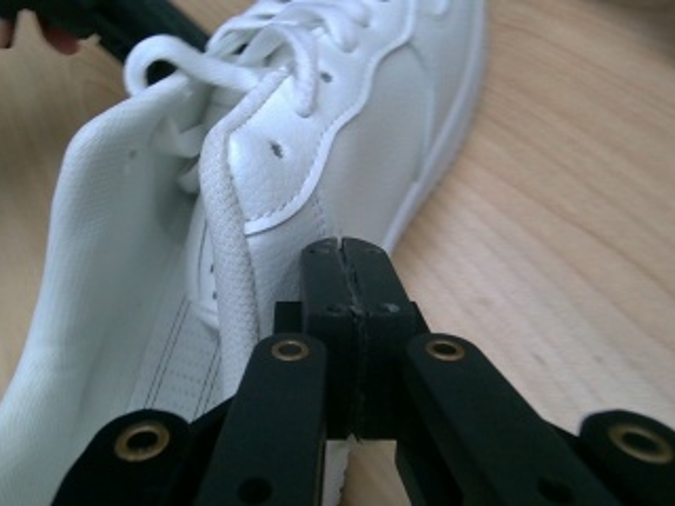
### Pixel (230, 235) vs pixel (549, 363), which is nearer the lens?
pixel (230, 235)

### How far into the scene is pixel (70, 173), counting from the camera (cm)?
12.6

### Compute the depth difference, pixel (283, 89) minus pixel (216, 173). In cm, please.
2.5

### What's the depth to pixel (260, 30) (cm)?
15.3

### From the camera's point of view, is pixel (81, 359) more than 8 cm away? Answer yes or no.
Yes

